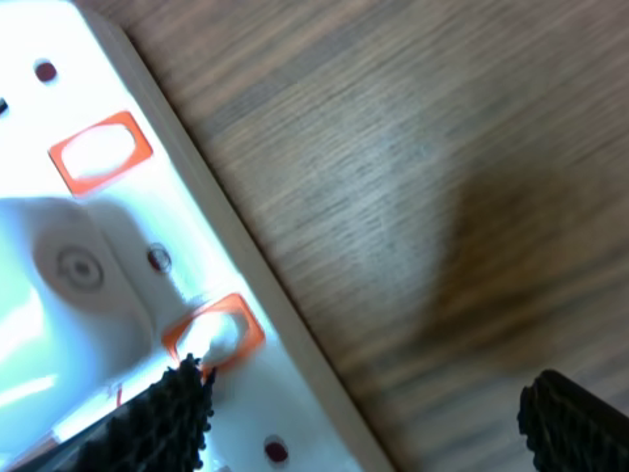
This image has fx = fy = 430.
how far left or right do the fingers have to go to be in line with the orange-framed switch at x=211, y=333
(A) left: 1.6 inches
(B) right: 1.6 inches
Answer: A
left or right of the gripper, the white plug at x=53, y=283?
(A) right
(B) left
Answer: B
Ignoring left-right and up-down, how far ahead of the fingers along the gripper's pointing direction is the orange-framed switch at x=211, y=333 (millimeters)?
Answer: 13 millimeters
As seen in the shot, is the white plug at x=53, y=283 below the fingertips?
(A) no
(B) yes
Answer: A
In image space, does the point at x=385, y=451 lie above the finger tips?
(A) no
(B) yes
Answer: A
